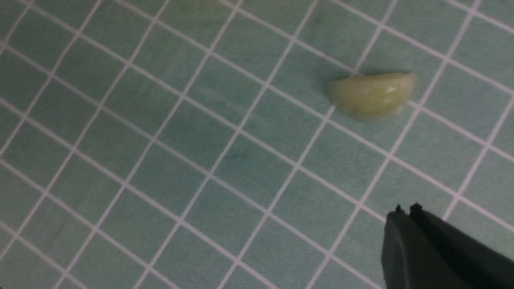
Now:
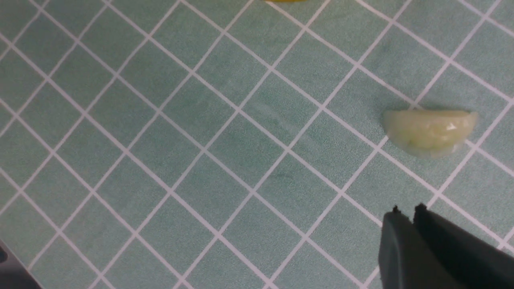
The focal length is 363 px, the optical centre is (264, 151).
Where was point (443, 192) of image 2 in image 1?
[395, 154]
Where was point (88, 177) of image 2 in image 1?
[38, 179]
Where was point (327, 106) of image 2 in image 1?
[271, 83]
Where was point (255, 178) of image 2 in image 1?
[210, 161]
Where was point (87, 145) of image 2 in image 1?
[31, 148]
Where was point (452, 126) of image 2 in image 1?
[391, 88]
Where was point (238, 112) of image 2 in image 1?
[183, 98]
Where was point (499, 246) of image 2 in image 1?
[455, 201]
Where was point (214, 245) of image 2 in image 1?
[177, 231]
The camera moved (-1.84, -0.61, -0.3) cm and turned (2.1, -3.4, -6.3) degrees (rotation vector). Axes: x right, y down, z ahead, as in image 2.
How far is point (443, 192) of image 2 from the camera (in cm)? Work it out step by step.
Match in image 1: (395, 154)
Lens distortion: small
Corrected for the turn = (395, 154) rotated by (-2.1, 3.4, 6.3) degrees = (418, 183)
Disparity in x = 418 - 443 = -25 px
Pixels from centre = 418 - 264 = 154 px
Depth = (focal length * move right - pixels from centre * move ahead) / disparity = (363 * (-1.84) - 154 * (-0.3)) / (-25) = (-667.92 - (-46.2)) / (-25) = -621.72 / (-25) = 24.9 cm
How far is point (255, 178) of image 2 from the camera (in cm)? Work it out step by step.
Match in image 1: (210, 161)
Lens distortion: small
Corrected for the turn = (210, 161) rotated by (-2.1, 3.4, 6.3) degrees = (230, 169)
Disparity in x = 230 - 255 = -25 px
Pixels from centre = 230 - 264 = -34 px
Depth = (focal length * move right - pixels from centre * move ahead) / disparity = (363 * (-1.84) - (-34) * (-0.3)) / (-25) = (-667.92 - 10.2) / (-25) = -678.12 / (-25) = 27.1 cm
